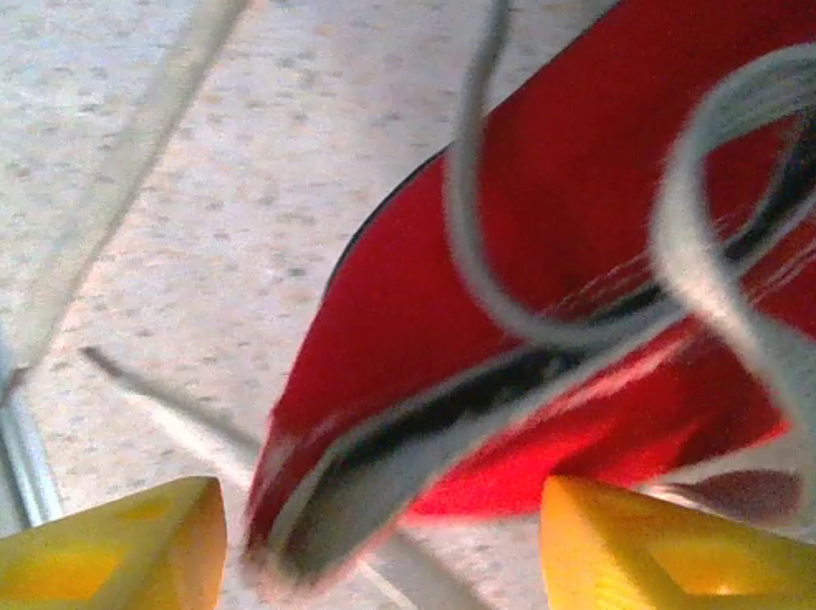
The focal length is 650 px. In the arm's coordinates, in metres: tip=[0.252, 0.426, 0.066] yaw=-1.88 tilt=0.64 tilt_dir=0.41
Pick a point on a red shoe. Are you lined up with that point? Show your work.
Red shoe: pixel (419, 407)
Where the gripper would land if it went straight down: (381, 509)
Error right in the image ≈ 0.008 m
Error up in the image ≈ 0.016 m
Image right, in the arm's axes = (cos(yaw), sin(yaw)) = (cos(-1.88), sin(-1.88)) = (-0.304, -0.953)
Image up, in the arm's axes = (-sin(yaw), cos(yaw)) = (0.953, -0.304)
Move = error right × image right + error up × image up = 0.008 × (-0.304, -0.953) + 0.016 × (0.953, -0.304) = (0.013, -0.012) m
Target = tip + move = (0.252, 0.426) + (0.013, -0.012) = (0.265, 0.414) m
Length of the move = √(0.013² + (-0.012)²) = 0.018 m
Lined up (within 0.02 m)? 0.018 < 0.02, so yes
